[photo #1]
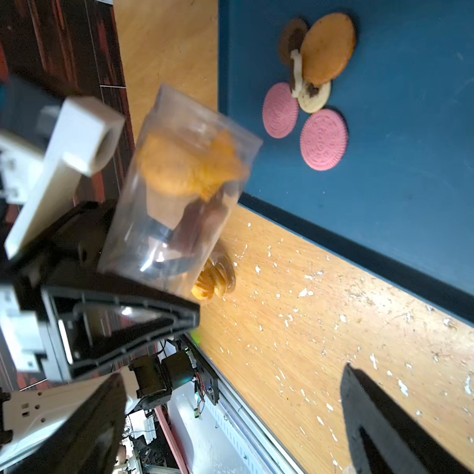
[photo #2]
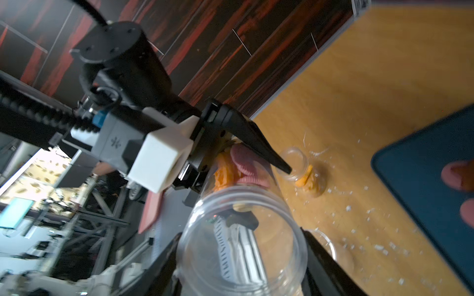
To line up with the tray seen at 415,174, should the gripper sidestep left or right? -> right
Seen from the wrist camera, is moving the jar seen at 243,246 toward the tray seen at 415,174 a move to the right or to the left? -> right
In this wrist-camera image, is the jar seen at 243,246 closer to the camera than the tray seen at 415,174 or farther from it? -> closer
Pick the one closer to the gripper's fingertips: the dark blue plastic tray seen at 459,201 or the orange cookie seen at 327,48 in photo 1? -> dark blue plastic tray
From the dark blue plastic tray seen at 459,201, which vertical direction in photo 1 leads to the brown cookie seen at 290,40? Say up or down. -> up
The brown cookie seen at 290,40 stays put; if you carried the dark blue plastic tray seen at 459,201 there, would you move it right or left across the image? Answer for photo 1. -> left
